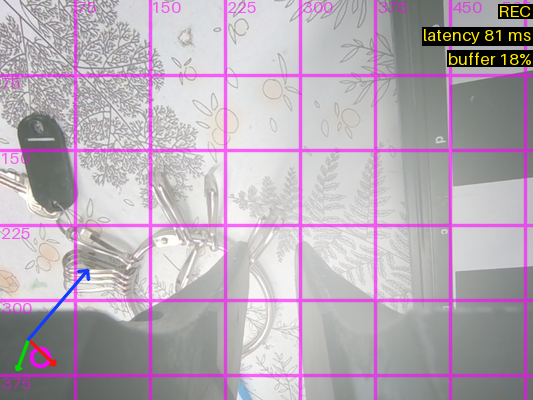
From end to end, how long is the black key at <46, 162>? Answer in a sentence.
It's 4.8 cm long.
